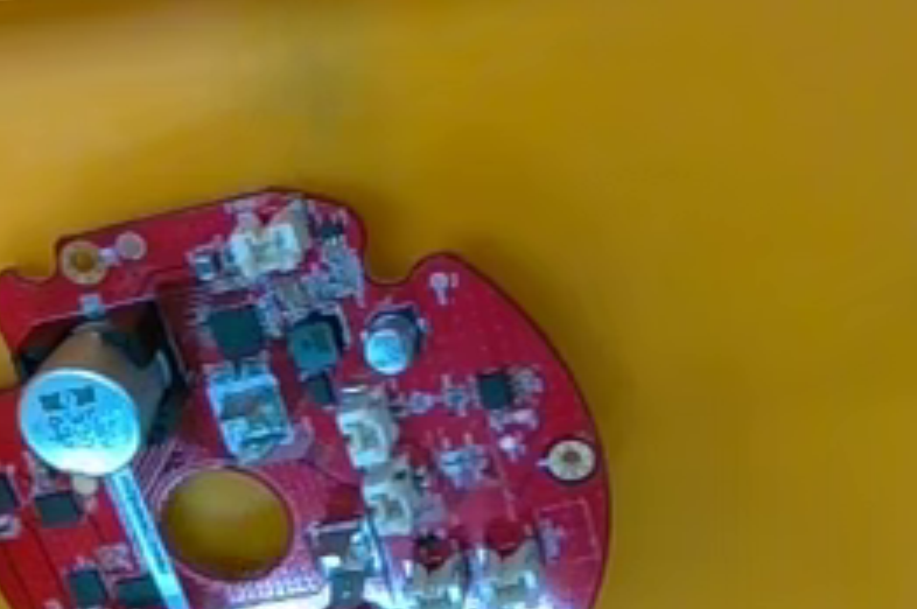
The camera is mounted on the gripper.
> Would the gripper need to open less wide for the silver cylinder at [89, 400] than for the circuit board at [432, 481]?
yes
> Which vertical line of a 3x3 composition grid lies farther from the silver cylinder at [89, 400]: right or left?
right
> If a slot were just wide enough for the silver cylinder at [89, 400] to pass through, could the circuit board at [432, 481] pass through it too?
no
